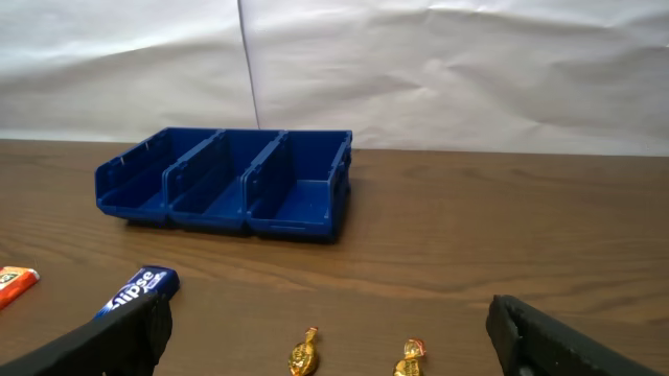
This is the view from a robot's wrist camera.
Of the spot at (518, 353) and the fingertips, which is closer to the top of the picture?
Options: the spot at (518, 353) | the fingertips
the fingertips
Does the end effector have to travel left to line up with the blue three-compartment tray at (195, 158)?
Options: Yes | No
Yes
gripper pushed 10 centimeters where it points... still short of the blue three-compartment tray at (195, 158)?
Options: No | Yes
Yes
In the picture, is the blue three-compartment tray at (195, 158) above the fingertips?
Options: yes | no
yes
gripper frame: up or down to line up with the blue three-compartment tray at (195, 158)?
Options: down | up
down
